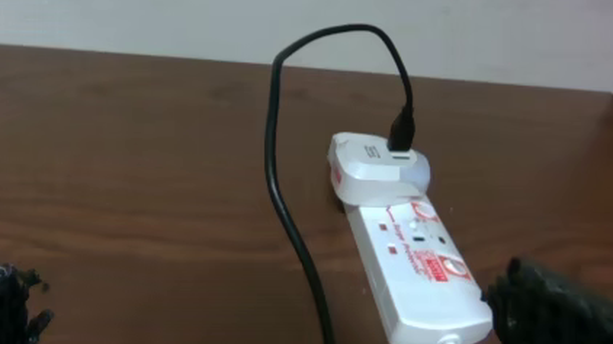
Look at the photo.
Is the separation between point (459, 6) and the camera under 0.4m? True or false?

false

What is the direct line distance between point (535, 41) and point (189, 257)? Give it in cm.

It's about 55.3cm.

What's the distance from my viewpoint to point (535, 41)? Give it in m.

About 0.647m.

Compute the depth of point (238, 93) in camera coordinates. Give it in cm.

The depth is 52.0cm.

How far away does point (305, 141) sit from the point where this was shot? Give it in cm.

It's 45.6cm away.

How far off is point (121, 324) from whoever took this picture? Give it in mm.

Point (121, 324) sits about 268mm away.

